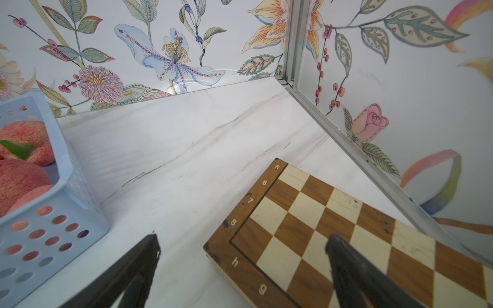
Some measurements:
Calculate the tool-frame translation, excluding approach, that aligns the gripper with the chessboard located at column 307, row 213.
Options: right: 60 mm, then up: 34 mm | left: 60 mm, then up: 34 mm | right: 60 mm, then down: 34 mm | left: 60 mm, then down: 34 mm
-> right: 60 mm, then down: 34 mm
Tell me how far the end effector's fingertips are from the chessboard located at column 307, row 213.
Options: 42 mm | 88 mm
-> 88 mm
